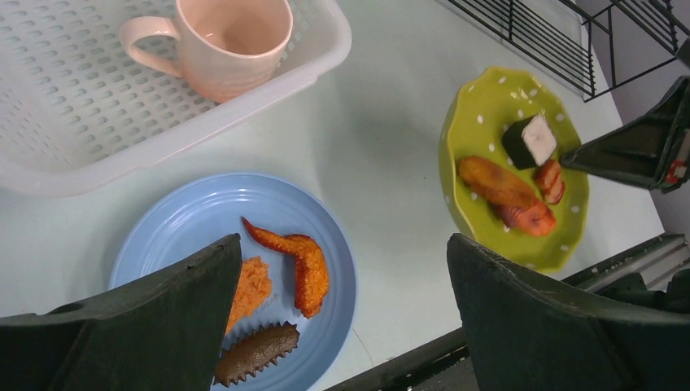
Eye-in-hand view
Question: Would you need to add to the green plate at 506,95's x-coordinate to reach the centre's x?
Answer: no

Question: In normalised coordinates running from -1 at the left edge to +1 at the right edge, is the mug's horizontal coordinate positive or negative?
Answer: negative

